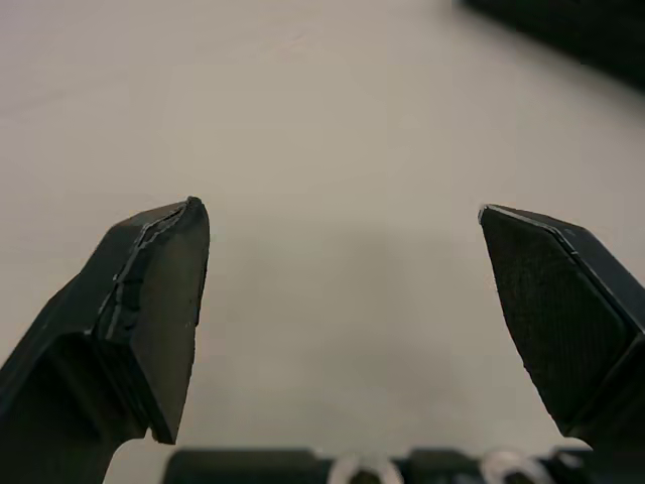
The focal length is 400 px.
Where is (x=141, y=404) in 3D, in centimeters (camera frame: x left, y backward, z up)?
(2.8, -6.2, -2.6)

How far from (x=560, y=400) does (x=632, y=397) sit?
0.51 inches

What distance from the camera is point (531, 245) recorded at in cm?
7.7

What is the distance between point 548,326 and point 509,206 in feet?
0.25

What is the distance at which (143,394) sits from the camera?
0.06 metres

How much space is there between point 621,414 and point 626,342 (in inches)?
0.47

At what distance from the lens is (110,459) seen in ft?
0.21

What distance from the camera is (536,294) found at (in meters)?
0.07

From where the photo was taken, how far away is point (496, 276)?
9.2cm

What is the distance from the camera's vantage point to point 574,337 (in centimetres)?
6.5

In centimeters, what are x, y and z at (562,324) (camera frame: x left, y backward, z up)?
(-4.2, -6.8, -1.4)

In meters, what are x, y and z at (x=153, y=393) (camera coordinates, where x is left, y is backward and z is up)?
(0.026, -0.061, -0.024)

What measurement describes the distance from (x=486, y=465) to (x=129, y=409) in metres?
0.06

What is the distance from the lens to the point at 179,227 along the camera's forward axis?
7.6 cm

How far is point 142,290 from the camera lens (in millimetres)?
60

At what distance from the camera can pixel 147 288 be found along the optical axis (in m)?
0.06

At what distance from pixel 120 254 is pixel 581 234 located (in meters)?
0.08
